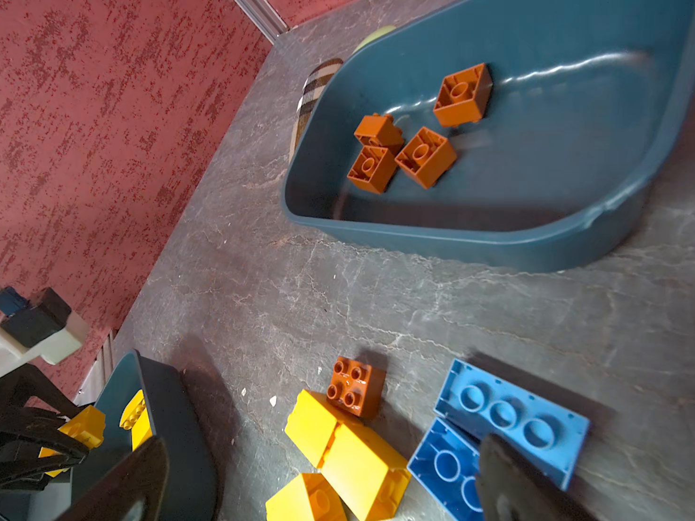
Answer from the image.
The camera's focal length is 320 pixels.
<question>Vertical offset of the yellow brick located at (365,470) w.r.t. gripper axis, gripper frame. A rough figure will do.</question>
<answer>Down by 87 millimeters.</answer>
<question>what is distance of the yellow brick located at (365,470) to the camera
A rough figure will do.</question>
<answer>180 millimeters.</answer>
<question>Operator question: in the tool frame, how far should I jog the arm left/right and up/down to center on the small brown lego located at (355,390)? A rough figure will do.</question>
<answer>Right by 29 millimeters / down by 75 millimeters.</answer>
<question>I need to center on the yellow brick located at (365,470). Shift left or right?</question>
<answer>Right.</answer>
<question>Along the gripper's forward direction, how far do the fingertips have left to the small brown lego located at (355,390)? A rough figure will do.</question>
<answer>97 millimeters.</answer>
